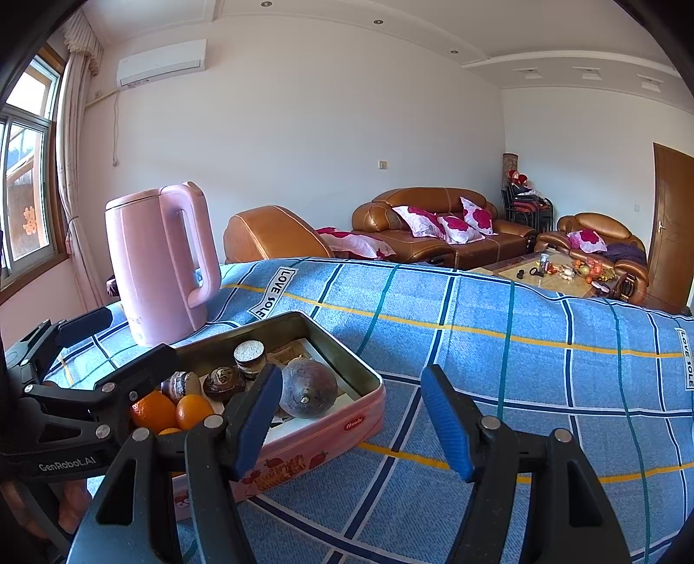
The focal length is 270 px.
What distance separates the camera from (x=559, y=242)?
2.315 metres

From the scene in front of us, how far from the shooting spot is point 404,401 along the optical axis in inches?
8.58

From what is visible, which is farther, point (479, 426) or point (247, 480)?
point (247, 480)

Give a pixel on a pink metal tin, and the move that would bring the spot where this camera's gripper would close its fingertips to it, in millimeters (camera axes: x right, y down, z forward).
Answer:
(347, 427), offset (-3, 49, 35)

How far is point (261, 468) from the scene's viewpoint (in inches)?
5.24

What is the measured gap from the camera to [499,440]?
2.59 inches

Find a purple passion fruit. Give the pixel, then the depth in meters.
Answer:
(308, 387), 0.183 meters

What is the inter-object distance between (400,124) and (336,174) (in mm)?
988

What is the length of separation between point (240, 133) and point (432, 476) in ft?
7.814

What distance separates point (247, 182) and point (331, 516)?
2.277 meters

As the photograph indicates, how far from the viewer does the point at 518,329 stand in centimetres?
24.9

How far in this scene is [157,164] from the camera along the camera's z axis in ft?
4.914

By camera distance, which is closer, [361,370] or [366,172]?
[361,370]

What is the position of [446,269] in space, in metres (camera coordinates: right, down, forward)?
(0.126, -0.038, 0.330)

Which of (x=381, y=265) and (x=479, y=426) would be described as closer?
(x=479, y=426)

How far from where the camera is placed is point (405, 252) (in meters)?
1.857

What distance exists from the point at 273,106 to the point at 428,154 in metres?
1.798

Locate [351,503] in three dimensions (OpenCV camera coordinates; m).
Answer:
(0.001, 0.131, 0.134)

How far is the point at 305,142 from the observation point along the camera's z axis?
2.037 metres

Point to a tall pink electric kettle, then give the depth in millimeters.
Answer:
(158,260), 282 millimeters
